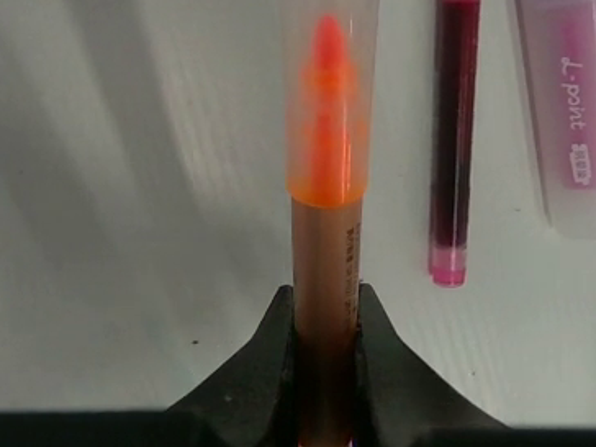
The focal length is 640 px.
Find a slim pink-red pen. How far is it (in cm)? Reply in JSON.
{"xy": [452, 69], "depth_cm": 16.5}
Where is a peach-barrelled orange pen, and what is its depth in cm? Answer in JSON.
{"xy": [328, 216], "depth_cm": 9.9}
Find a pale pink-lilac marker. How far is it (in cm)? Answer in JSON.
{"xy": [567, 36], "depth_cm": 17.0}
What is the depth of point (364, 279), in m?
0.174
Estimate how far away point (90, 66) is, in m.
0.126
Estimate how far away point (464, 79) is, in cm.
16.5
